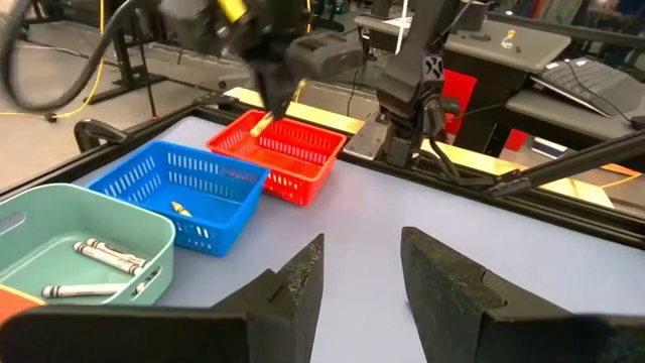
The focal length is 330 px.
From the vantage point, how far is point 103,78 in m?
2.667

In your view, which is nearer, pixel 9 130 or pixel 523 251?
pixel 523 251

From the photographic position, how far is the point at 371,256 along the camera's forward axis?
361 millimetres

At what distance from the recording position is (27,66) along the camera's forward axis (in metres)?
2.719

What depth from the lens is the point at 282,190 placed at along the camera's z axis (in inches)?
15.92

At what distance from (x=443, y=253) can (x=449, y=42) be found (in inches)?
30.35

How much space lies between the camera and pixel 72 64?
2.861 m

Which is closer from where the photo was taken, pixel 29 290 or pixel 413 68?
pixel 29 290

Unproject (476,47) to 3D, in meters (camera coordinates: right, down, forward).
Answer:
(0.329, -0.300, 0.708)

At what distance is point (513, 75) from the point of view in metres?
0.690

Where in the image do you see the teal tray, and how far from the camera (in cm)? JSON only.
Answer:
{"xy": [81, 237], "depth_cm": 32.9}

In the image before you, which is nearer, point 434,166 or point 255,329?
point 255,329

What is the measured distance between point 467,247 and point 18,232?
45.7cm

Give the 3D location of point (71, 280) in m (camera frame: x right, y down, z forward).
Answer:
(-0.229, 0.086, 0.290)

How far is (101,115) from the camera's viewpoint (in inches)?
88.00

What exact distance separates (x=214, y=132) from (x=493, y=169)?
0.474 m

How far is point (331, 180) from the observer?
46.5 cm

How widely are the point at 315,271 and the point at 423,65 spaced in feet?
1.258
